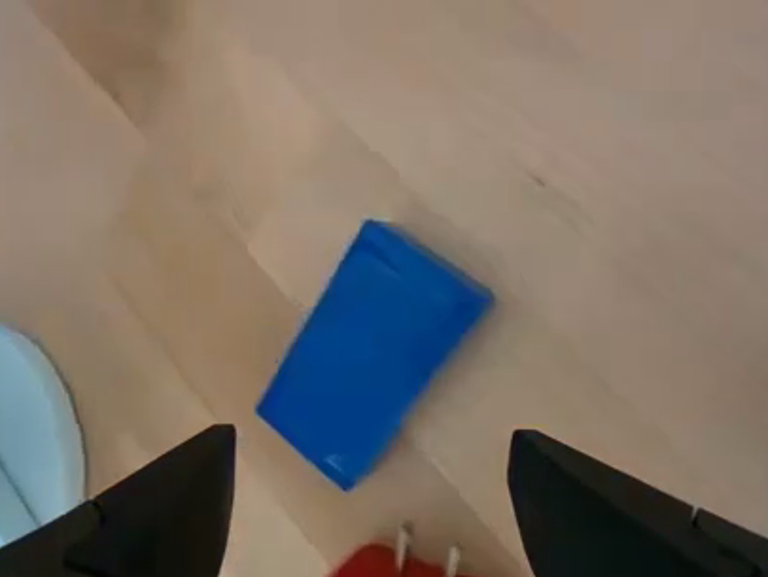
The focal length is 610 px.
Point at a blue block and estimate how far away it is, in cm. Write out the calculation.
Pixel: (398, 309)
Opposite edges: (301, 453), (434, 253)
Size in pixels = sqrt((434 - 301)^2 + (453 - 253)^2) = 240 px
True size ≈ 6.2 cm
Depth = focal length * true size / size in pixels = 610 * 6.2 / 240 = 15.8 cm
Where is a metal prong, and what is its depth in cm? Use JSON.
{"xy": [453, 551], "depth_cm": 15.8}
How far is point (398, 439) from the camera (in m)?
0.168
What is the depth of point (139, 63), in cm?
19.7
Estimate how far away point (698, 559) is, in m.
0.062
